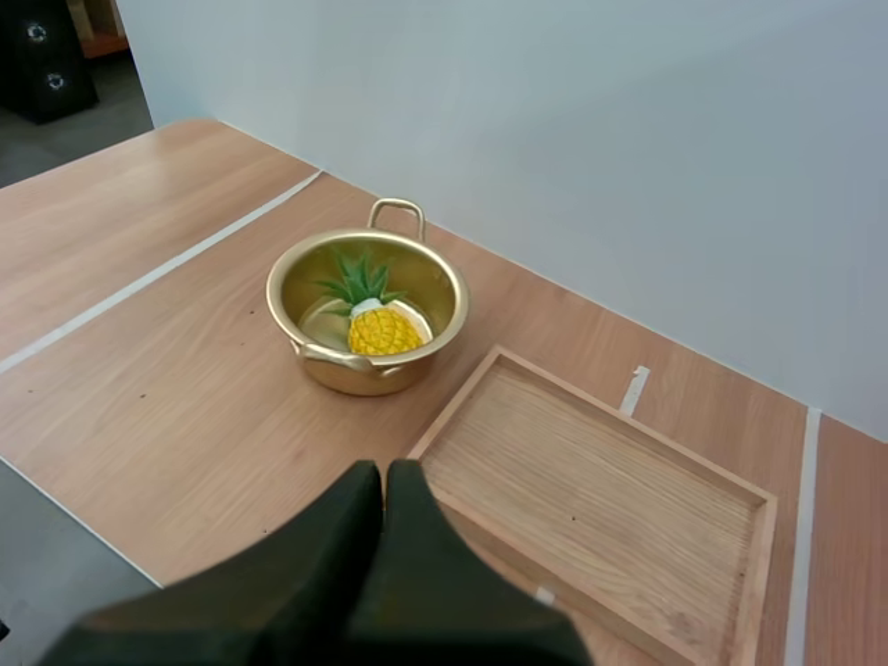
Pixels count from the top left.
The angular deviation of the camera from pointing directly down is 44°.
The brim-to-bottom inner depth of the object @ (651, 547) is 1.5 centimeters.
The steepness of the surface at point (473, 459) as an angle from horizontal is 0°.
